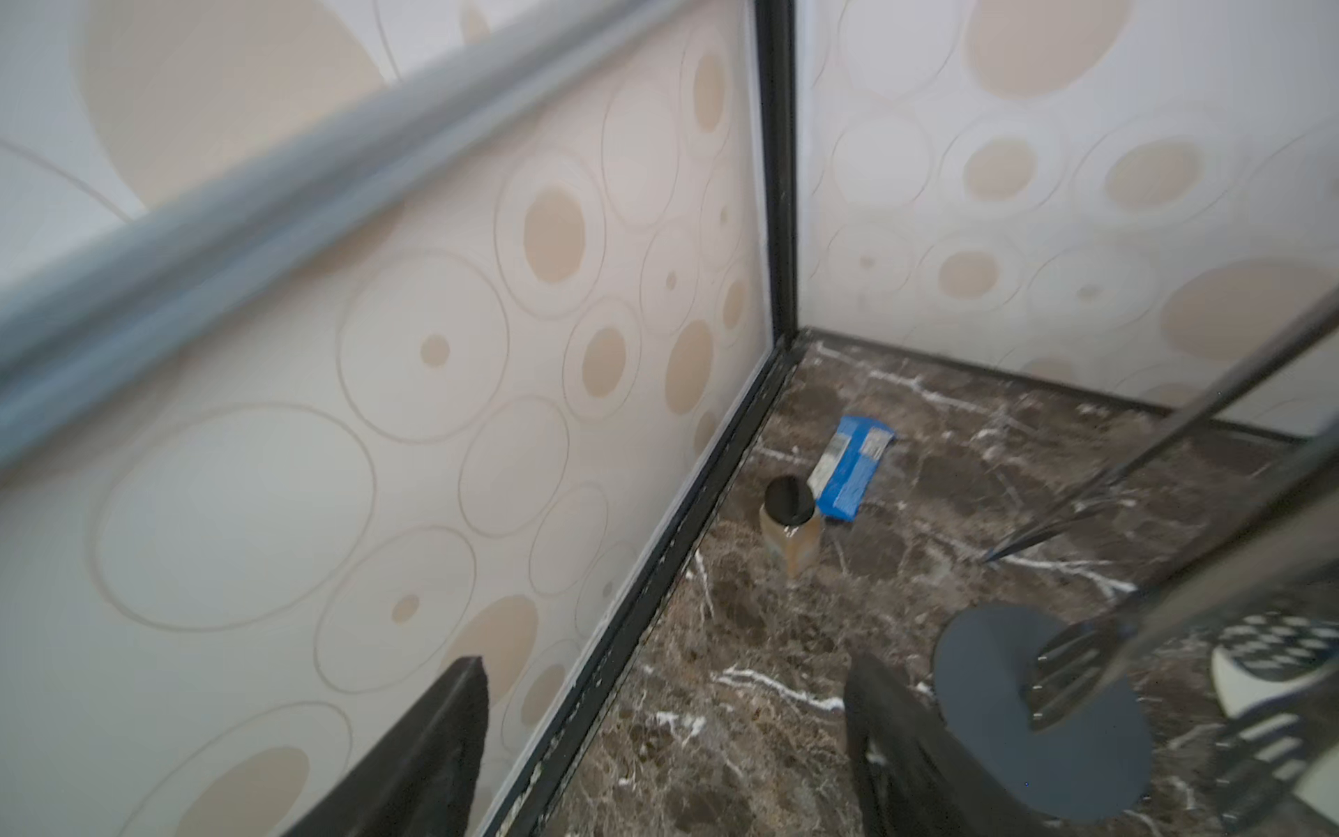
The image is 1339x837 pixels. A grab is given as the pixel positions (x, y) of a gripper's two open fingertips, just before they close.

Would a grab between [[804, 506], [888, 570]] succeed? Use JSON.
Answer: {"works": false, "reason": "finger_hits_object"}

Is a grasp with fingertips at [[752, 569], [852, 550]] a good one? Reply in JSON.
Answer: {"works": false, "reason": "misses"}

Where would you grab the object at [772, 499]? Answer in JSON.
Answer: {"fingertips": [[754, 490], [826, 550]]}

